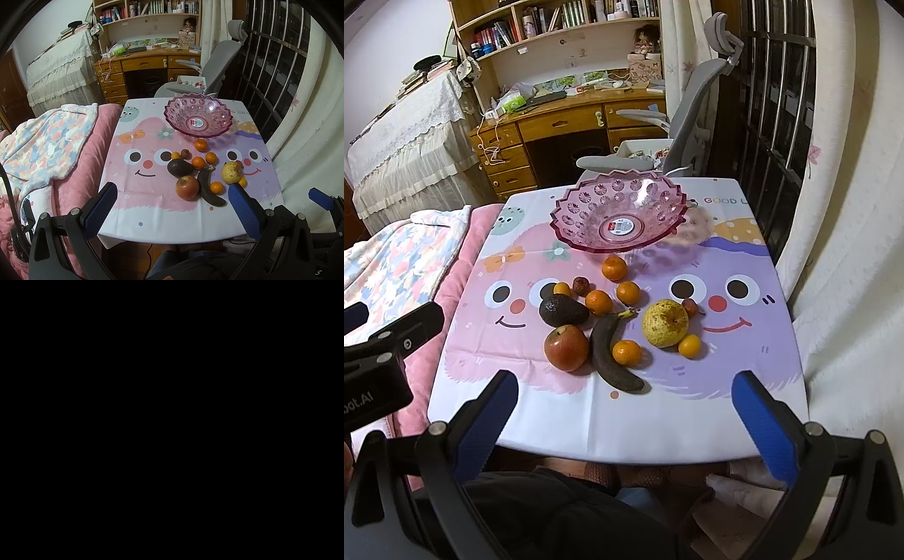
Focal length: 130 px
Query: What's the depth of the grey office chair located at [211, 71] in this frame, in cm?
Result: 80.5
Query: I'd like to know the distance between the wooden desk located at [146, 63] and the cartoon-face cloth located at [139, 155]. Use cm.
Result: 113.0
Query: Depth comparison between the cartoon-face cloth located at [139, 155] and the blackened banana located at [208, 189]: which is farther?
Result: cartoon-face cloth
